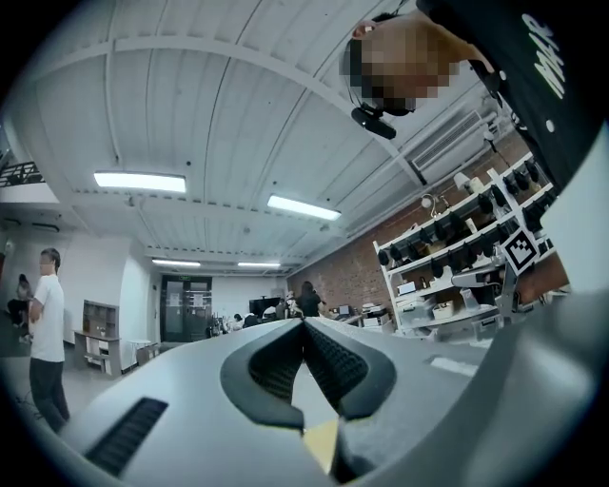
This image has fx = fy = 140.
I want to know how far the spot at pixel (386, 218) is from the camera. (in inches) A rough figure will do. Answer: That's 109 in.
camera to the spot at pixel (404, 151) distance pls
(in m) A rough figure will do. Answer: Estimated at 1.44 m.
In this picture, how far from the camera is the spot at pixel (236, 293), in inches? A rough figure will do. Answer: Roughly 171 in from the viewpoint.
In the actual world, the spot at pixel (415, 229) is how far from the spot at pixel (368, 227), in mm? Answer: I'd say 1382 mm.
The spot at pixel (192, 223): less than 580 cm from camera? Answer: Yes
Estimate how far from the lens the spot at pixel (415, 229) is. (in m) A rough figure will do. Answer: Roughly 1.74 m from the viewpoint.
